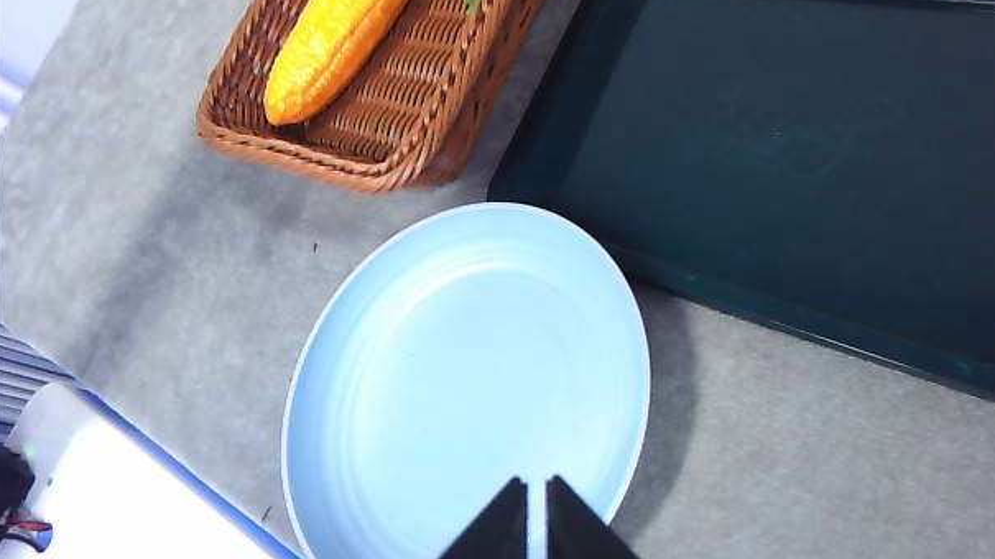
Would the corn be left of centre in a horizontally flipped copy of this image?

no

Suppose another picture is butted against this photo's right edge. Is the corn nearer that shared border than the opposite edge?

no

